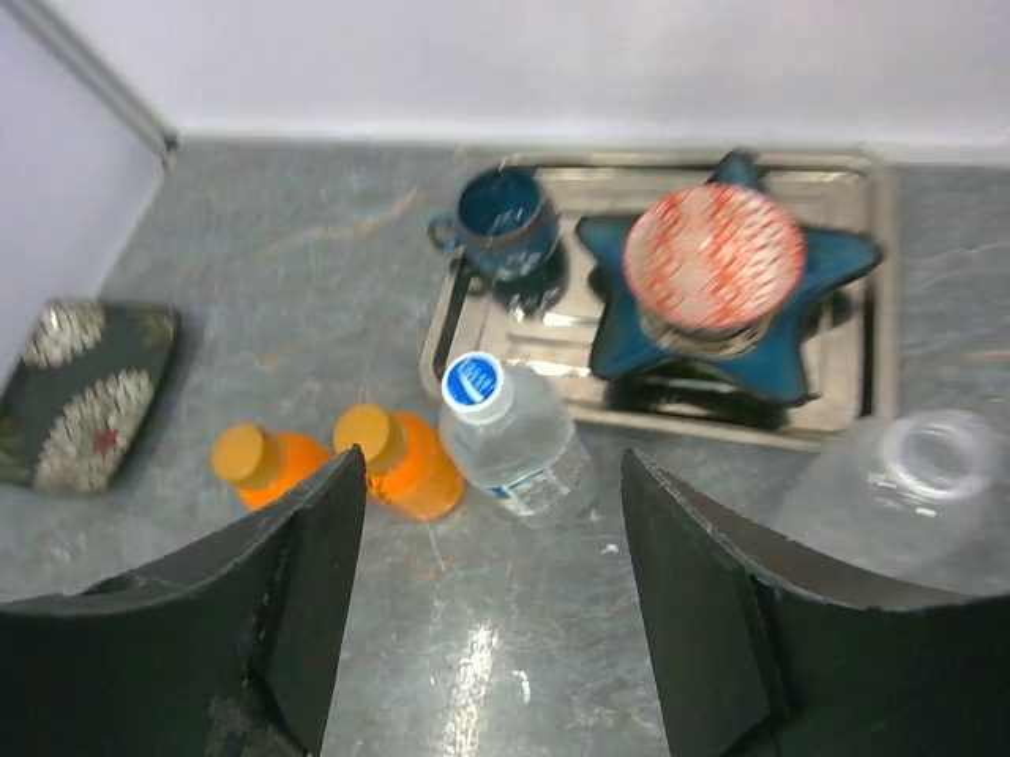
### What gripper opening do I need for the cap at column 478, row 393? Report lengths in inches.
For the cap at column 478, row 393, the width is 1.1 inches.

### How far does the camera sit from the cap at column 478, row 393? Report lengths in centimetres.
The range from the camera to the cap at column 478, row 393 is 27.8 centimetres.

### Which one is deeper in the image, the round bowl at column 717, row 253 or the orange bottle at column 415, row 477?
Comparing the orange bottle at column 415, row 477 with the round bowl at column 717, row 253, the object at greater depth is the round bowl.

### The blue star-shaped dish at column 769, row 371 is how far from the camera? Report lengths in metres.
The distance between the lens and the blue star-shaped dish at column 769, row 371 is 0.415 metres.

